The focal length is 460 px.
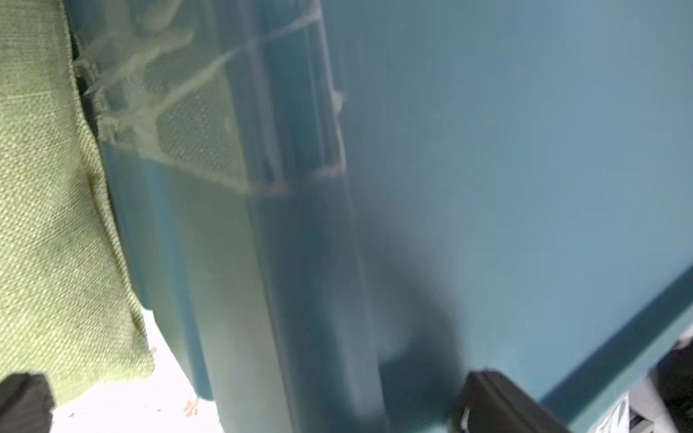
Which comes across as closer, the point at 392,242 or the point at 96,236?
the point at 392,242

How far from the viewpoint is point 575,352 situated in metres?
0.142

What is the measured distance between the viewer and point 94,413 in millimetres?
277

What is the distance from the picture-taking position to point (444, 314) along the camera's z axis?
10.7 cm

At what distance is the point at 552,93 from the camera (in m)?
0.115

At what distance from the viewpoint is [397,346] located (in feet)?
0.327

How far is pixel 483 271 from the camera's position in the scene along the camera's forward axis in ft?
0.369

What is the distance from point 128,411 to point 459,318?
0.849ft

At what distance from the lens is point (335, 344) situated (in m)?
0.078

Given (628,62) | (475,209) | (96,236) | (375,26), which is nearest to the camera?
(375,26)

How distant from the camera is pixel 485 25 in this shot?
0.319 ft

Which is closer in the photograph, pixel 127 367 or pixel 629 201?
pixel 629 201

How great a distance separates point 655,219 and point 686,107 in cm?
3.3

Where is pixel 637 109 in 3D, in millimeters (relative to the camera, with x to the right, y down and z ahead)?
(78, -29, 138)

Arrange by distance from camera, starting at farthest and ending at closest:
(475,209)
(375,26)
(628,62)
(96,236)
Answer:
1. (96,236)
2. (628,62)
3. (475,209)
4. (375,26)

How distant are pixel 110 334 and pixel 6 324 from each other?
0.053m

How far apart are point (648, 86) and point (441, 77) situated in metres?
0.079

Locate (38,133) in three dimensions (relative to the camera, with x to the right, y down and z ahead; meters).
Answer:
(-0.116, -0.028, 0.155)

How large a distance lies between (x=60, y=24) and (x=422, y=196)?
16.1 cm

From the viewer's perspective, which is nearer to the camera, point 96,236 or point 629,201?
point 629,201

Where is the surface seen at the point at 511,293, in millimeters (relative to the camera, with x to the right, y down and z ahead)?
(37, 16, 120)

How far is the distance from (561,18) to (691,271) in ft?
0.348

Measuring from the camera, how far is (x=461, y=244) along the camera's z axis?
0.349 feet
